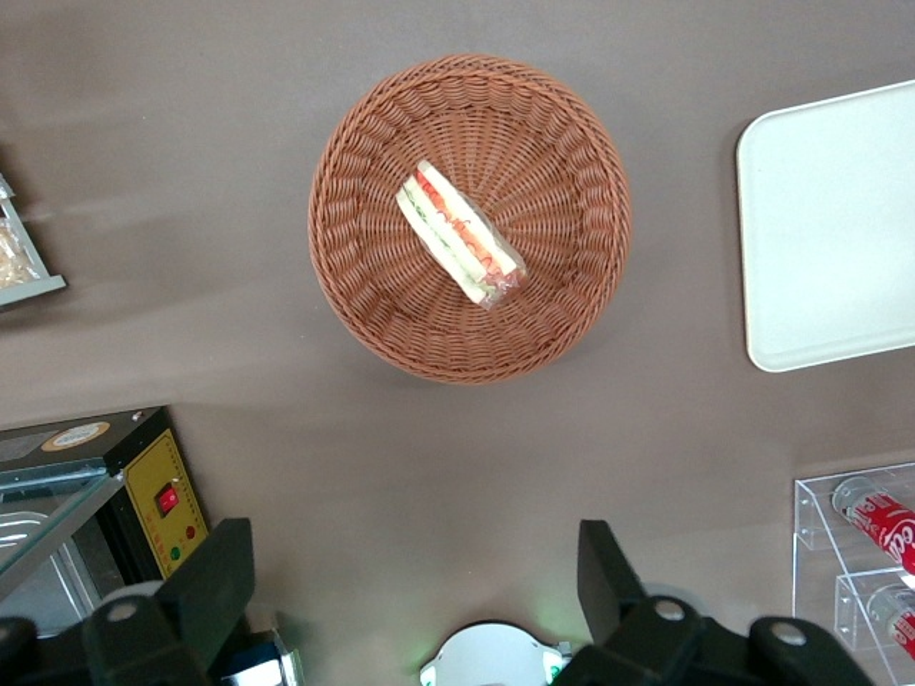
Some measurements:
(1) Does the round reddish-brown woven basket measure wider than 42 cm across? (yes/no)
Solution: No.
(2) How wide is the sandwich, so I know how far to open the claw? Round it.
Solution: 5 cm.
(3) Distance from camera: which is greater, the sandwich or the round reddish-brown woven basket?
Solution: The round reddish-brown woven basket.
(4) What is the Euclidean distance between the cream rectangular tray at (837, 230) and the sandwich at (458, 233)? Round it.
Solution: 39 cm.
